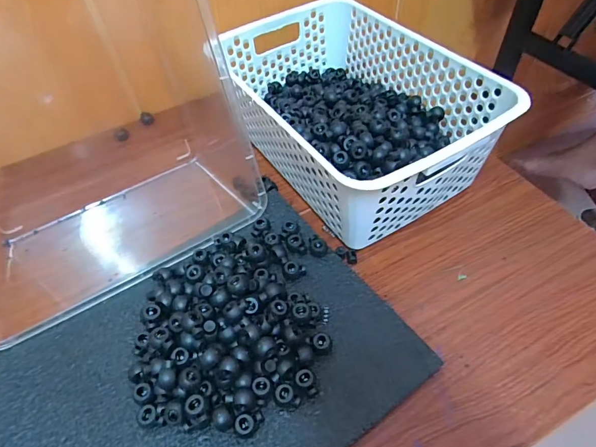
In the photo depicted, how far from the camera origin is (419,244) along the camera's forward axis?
40.1 centimetres

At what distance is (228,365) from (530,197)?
14.26 inches

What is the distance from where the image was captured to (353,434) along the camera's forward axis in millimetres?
286

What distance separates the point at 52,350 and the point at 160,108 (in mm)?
371

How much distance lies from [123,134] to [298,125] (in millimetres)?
281

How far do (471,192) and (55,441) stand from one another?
0.46 metres

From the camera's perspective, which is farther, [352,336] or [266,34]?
[266,34]

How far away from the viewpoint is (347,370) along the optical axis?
0.32 m

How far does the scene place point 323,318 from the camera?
343 millimetres

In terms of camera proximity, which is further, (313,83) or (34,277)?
(313,83)

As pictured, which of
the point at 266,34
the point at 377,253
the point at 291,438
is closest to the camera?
the point at 291,438

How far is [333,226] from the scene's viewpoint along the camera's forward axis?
0.40 meters

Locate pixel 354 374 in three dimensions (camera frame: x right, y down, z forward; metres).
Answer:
(0.046, 0.124, 0.314)

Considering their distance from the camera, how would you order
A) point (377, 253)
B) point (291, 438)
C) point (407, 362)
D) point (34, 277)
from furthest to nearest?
point (34, 277) > point (377, 253) > point (407, 362) > point (291, 438)

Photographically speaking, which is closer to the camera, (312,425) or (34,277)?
(312,425)

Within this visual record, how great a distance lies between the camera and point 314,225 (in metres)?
0.43

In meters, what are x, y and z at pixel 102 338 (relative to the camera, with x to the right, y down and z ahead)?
(-0.177, 0.105, 0.348)

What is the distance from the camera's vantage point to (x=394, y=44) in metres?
0.47

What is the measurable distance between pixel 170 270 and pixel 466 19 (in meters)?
0.70

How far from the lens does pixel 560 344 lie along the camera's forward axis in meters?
0.33

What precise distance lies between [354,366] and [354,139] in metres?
0.21

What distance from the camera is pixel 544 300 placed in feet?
1.17

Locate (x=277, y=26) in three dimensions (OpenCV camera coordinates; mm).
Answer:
(-26, -247, 497)
